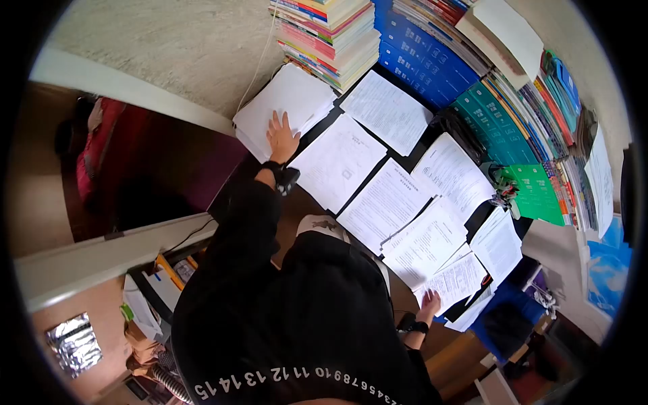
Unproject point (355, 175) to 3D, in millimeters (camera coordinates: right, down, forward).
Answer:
(118, -70, 709)

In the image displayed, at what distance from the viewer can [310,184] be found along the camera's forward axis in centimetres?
73.4

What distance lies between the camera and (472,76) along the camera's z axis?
361 mm

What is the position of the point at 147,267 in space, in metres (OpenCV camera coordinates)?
(-0.940, 0.391, 0.775)

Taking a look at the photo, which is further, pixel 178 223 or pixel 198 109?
pixel 178 223

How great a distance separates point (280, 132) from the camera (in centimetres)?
57.5

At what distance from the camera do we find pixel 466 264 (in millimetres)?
655

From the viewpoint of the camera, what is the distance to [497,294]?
0.84 m

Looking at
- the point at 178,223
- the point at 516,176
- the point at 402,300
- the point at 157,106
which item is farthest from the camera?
the point at 402,300

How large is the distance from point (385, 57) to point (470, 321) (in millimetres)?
1524

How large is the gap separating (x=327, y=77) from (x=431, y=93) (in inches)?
14.53

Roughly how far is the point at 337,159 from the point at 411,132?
0.29 meters

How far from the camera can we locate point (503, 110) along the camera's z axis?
1.158ft

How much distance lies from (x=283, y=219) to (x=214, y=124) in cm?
56.5

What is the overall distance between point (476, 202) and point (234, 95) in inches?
38.91

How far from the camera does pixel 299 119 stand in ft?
2.21

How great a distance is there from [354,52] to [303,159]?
411 mm

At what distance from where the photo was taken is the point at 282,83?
662mm

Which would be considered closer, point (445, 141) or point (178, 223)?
point (445, 141)

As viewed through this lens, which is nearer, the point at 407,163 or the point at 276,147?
the point at 276,147

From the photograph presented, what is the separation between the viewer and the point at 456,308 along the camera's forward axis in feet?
2.20

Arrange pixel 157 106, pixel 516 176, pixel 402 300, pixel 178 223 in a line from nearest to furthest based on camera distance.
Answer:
pixel 157 106 < pixel 516 176 < pixel 178 223 < pixel 402 300

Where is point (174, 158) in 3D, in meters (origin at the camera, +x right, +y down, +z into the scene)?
(-1.041, -0.264, 1.182)
